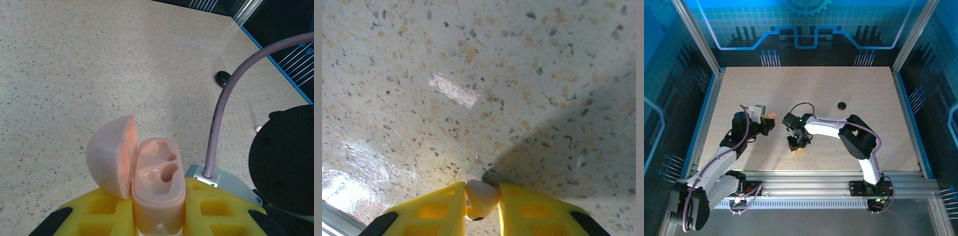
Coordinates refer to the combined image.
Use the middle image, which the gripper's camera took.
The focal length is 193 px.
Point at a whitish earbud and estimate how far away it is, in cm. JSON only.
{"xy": [480, 197], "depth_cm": 8.3}
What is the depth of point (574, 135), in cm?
7.0
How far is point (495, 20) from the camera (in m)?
0.061
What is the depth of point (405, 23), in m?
0.071
